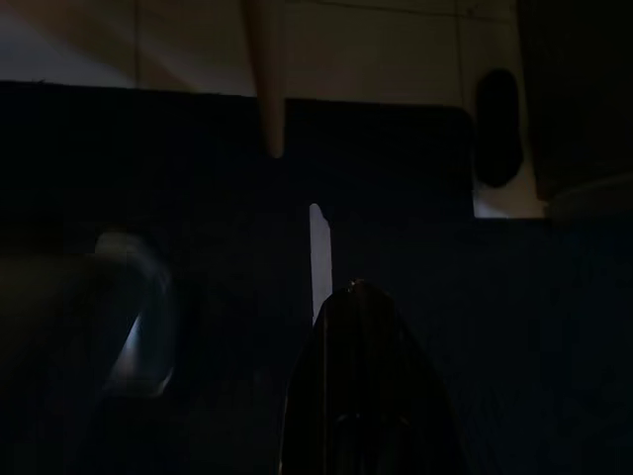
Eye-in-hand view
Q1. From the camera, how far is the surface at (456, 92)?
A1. 69.7 centimeters

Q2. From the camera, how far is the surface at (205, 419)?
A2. 57.1 centimeters

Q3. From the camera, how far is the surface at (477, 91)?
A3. 70.4 centimeters

